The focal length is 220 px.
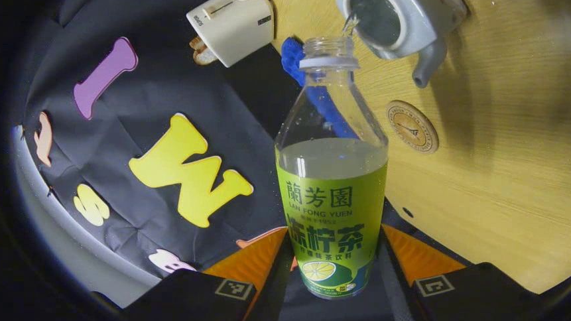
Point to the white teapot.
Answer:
(398,12)

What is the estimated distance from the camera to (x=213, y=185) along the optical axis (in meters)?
0.613

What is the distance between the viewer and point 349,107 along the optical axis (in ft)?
0.296

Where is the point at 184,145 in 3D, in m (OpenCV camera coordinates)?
(-0.290, -0.041, 0.556)

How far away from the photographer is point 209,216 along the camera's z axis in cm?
66.0

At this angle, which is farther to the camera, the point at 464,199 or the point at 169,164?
the point at 169,164

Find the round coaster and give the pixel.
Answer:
(412, 127)

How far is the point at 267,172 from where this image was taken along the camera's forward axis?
2.000ft

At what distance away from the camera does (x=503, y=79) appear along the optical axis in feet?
0.296

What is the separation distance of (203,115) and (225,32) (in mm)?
283

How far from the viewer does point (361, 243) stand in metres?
0.106

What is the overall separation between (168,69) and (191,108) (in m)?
0.148

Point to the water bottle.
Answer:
[331, 197]

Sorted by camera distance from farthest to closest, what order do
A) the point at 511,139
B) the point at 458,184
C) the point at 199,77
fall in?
1. the point at 199,77
2. the point at 458,184
3. the point at 511,139

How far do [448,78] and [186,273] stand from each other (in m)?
0.271

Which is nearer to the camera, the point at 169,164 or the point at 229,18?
the point at 229,18

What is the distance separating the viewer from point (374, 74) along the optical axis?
0.864 ft

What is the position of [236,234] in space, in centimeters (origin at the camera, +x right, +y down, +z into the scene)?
(-18.4, 29.6, 70.1)

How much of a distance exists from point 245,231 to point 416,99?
2.220ft

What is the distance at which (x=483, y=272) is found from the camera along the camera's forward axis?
0.050m
